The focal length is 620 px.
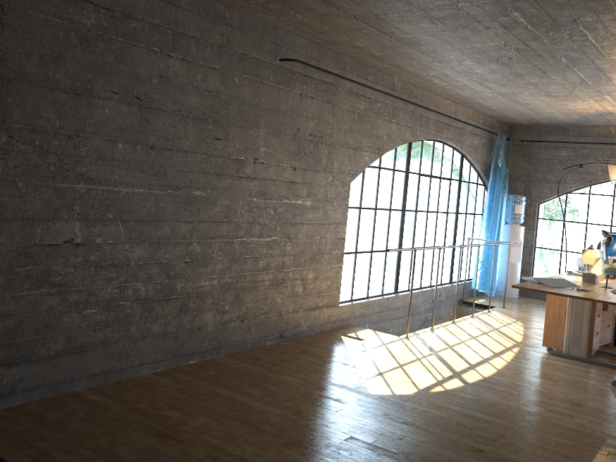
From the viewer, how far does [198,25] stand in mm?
4076

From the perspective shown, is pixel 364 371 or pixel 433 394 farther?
pixel 364 371

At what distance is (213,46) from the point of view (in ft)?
13.8

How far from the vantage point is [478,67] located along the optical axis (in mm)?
5491

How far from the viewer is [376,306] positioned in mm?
6525

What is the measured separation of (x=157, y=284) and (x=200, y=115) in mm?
1160

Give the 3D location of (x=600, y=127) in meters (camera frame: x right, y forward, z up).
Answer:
(4.08, 8.56, 1.44)

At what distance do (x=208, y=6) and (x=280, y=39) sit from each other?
0.80 m

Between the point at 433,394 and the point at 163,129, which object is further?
the point at 433,394

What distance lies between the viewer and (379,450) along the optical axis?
3.27m

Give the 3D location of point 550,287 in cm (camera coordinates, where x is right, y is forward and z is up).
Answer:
(178, 460, -41)

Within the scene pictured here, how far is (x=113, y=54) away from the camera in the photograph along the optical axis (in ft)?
11.8

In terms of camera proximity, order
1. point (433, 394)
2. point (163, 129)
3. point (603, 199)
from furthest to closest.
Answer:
point (603, 199) > point (433, 394) > point (163, 129)

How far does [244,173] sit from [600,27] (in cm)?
263

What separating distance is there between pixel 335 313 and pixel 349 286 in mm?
14802

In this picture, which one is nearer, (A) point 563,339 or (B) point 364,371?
(B) point 364,371

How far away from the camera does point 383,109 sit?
6197mm

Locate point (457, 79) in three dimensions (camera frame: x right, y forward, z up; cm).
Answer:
(149, 610, 151)

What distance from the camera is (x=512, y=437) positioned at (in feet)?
11.9

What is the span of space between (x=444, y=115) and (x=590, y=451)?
4.34 m

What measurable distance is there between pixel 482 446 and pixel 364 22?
285 cm

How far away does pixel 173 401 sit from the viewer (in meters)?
3.66

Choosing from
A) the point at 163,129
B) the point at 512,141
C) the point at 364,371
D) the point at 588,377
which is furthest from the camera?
the point at 512,141
